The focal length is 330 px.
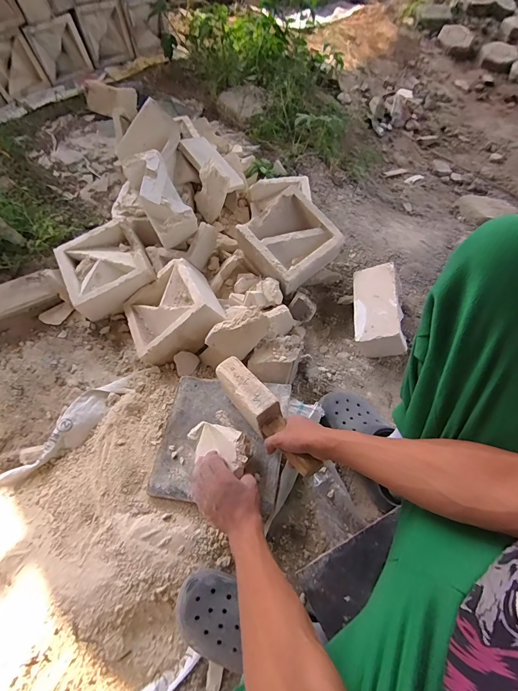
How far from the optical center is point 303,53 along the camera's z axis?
1.50 metres

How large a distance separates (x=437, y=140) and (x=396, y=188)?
1.775 feet

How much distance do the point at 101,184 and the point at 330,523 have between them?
49.65 inches

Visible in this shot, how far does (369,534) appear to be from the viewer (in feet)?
1.67

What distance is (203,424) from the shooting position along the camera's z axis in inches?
25.11

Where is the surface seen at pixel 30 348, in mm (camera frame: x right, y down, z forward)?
(-567, 12, 869)

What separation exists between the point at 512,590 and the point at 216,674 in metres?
0.51

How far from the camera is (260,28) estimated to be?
1.39m

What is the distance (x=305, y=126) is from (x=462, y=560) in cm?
136.8

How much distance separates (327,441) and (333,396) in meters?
0.24

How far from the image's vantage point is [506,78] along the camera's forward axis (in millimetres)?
1838

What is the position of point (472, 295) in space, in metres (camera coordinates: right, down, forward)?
(0.230, -0.052, 0.348)

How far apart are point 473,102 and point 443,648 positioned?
2.38m

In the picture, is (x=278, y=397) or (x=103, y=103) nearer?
(x=278, y=397)

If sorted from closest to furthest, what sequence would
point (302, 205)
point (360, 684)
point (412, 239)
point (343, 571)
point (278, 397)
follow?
1. point (360, 684)
2. point (343, 571)
3. point (278, 397)
4. point (302, 205)
5. point (412, 239)

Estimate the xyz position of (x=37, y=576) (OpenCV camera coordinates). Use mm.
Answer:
(-381, 403, 584)

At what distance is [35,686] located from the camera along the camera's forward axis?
51.5 centimetres

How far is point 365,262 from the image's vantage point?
95.1 centimetres

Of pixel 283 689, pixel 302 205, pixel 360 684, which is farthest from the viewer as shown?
pixel 302 205

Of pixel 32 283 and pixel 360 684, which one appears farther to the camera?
pixel 32 283

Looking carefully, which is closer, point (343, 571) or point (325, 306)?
point (343, 571)

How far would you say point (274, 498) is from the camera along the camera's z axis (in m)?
0.59

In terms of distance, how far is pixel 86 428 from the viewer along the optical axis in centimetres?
74.2
